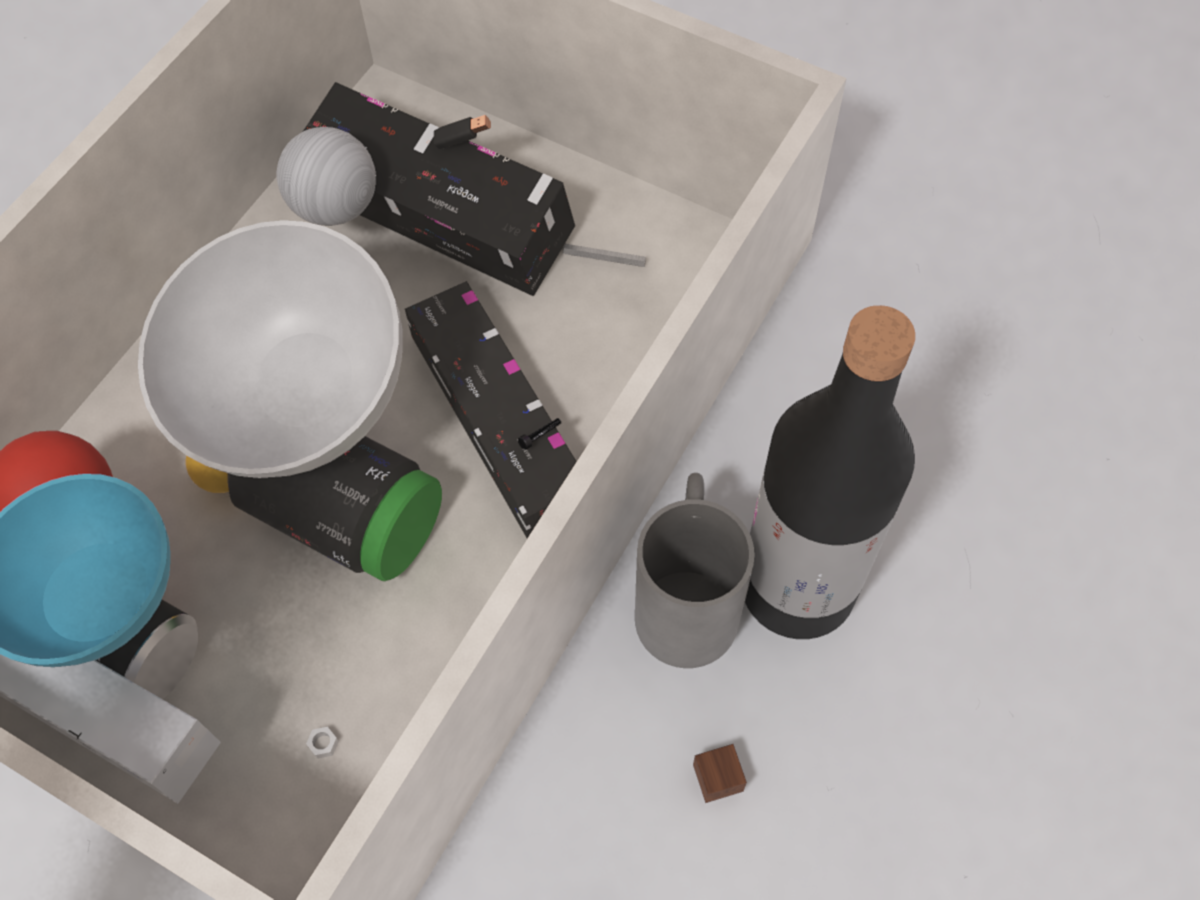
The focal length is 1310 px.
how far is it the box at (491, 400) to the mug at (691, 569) 17.4 centimetres
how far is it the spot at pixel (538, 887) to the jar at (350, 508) 25.1 centimetres
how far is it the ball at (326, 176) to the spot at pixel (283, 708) 34.7 centimetres
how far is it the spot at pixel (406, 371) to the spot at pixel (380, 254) 10.6 centimetres
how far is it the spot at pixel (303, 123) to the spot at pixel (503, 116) 15.5 centimetres
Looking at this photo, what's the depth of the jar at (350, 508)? 79.5 centimetres
